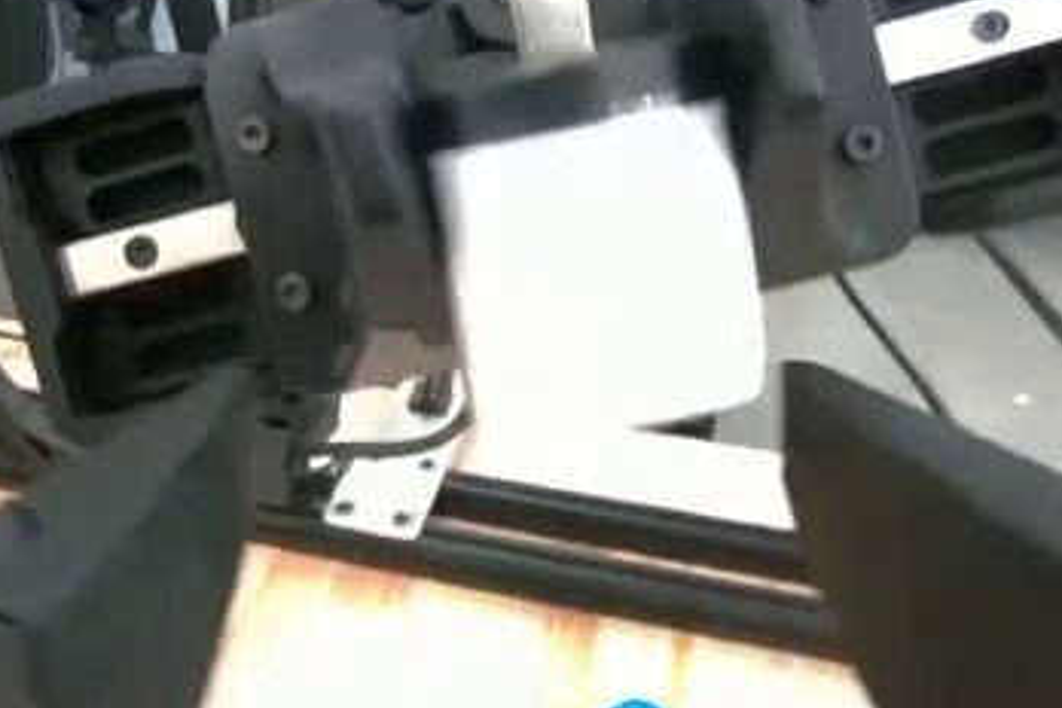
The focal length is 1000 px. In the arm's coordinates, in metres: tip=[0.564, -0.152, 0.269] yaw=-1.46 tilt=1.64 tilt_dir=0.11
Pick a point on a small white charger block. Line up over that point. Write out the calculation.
Small white charger block: at (596, 227)
Spot straight below the gripper: (541, 423)
Error right in the picture ≈ 0.003 m
Error up in the picture ≈ -0.006 m (as if seen from straight overhead; perspective puts the point's pixel above the landing spot)
Picture right, in the arm's axes = (cos(yaw), sin(yaw)) = (cos(-1.46), sin(-1.46)) = (0.111, -0.994)
Picture up, in the arm's axes = (-sin(yaw), cos(yaw)) = (0.994, 0.111)
Move = error right · picture right + error up · picture up = 0.003 · (0.111, -0.994) + (-0.006) · (0.994, 0.111) = (-0.006, -0.004) m
New position = tip + move = (0.564, -0.152) + (-0.006, -0.004) = (0.558, -0.156) m
Distance to move = √((-0.006)² + (-0.004)²) = 0.007 m
Lined up before moving (within 0.02 m)? 0.007 < 0.02, so yes
